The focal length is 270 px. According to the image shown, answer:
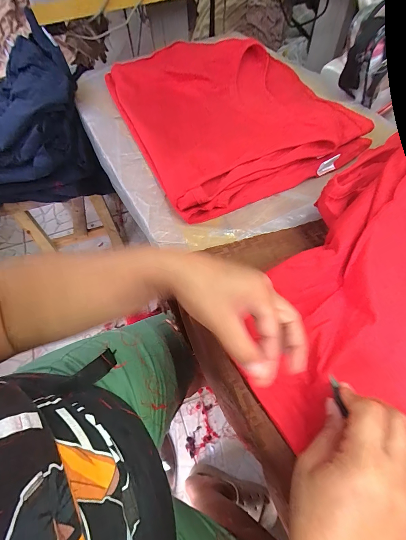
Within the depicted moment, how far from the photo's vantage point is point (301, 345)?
23.5 cm

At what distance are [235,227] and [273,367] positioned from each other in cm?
22.3

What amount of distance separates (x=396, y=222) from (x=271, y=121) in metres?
0.325

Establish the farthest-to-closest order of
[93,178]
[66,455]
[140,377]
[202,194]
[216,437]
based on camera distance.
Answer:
[216,437]
[93,178]
[140,377]
[202,194]
[66,455]

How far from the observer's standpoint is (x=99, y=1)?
60.3 centimetres

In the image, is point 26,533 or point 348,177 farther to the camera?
point 348,177

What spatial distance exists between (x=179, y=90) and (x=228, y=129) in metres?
0.177

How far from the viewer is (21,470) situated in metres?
0.154

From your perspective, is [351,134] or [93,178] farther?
[93,178]

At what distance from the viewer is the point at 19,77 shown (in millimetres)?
644

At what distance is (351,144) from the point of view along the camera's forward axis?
452 millimetres

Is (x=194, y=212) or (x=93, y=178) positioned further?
(x=93, y=178)

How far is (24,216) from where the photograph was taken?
2.738 feet

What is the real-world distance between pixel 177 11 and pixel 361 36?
0.576 meters

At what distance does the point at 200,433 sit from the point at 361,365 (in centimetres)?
72.9

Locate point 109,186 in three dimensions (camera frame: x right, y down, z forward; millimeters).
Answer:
(-246, -219, 720)

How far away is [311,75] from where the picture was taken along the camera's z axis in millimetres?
606

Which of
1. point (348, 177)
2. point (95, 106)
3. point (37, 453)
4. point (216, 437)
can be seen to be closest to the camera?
point (37, 453)

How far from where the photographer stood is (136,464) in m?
0.284

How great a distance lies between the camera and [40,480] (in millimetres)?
160

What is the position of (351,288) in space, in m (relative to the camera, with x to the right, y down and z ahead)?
(0.154, 0.019, 0.284)

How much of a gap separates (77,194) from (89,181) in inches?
2.50

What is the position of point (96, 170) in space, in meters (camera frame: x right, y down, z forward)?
(-0.256, -0.238, 0.656)
